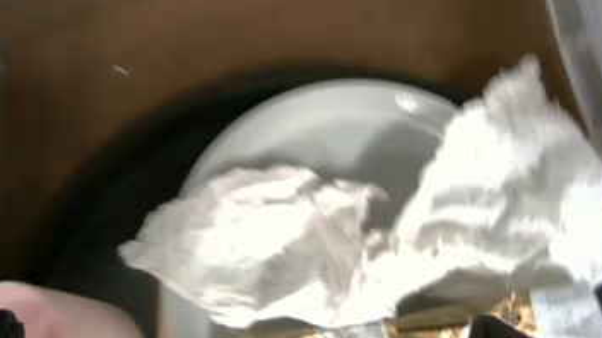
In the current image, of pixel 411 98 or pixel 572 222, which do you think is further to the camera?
pixel 411 98

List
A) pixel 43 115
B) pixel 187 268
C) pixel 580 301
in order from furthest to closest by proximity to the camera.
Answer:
1. pixel 43 115
2. pixel 187 268
3. pixel 580 301

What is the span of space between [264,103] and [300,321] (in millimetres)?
111

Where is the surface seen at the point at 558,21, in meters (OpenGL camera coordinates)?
(0.124, 0.072, -0.280)

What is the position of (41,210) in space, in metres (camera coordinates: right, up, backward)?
(-0.165, -0.027, -0.339)

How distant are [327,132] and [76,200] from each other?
15.4 cm

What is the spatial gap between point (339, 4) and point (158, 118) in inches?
4.90

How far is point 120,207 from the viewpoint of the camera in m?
0.322

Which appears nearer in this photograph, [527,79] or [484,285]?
[484,285]

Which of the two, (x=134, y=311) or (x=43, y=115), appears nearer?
(x=134, y=311)

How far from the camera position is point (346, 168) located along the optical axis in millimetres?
294

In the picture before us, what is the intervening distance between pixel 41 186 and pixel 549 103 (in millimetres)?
293

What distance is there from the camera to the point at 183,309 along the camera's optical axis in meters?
0.289

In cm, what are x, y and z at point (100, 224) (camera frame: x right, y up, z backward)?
(-12.1, -3.3, -32.4)

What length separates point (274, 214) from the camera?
10.55 inches

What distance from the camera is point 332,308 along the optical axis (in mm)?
238

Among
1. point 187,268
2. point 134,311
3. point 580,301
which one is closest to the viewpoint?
point 580,301

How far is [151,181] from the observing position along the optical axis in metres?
0.321

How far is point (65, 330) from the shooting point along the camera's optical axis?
22.5cm

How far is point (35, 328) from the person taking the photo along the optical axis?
0.226 m

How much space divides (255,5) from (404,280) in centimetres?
19.2

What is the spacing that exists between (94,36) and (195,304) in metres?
0.195

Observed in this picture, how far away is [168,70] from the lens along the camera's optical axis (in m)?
0.341
